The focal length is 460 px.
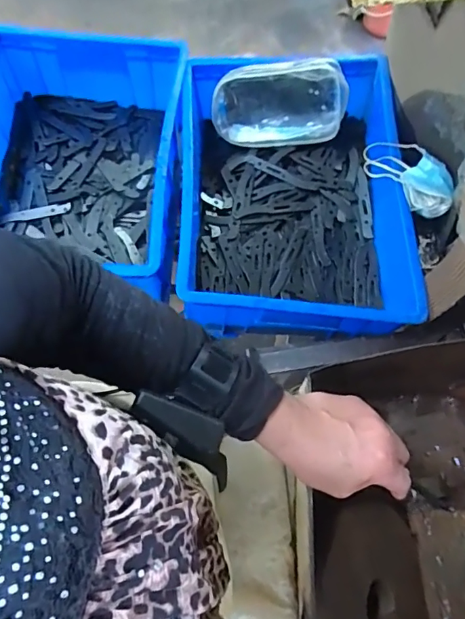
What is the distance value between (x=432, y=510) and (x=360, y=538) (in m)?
0.099

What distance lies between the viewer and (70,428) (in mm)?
212

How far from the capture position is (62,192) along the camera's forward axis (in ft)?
2.295

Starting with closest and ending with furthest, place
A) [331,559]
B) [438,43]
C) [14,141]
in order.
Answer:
1. [331,559]
2. [438,43]
3. [14,141]

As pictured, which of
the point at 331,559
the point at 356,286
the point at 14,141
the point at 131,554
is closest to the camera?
the point at 131,554

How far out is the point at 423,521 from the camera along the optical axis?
0.519m

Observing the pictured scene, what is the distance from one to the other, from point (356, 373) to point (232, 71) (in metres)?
0.484

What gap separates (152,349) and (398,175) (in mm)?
424

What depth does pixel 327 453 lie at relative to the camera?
1.203ft

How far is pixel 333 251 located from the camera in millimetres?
683

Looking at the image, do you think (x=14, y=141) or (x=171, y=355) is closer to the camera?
(x=171, y=355)

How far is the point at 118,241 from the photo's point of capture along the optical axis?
681 millimetres

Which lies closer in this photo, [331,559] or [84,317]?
[84,317]

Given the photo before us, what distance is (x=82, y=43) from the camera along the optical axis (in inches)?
27.32

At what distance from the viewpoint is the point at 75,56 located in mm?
716

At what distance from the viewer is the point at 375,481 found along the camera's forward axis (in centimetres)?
36.4

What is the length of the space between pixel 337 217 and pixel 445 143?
6.86 inches

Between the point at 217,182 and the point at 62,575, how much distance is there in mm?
623

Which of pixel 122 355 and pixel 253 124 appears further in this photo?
pixel 253 124

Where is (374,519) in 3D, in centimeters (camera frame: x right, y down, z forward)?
(15.4, 22.8, 50.1)

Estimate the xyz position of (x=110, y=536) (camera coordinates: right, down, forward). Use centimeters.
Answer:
(-5.0, 9.3, 18.9)

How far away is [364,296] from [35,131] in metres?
0.581

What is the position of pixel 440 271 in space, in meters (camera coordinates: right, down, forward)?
(0.242, -0.045, 0.536)
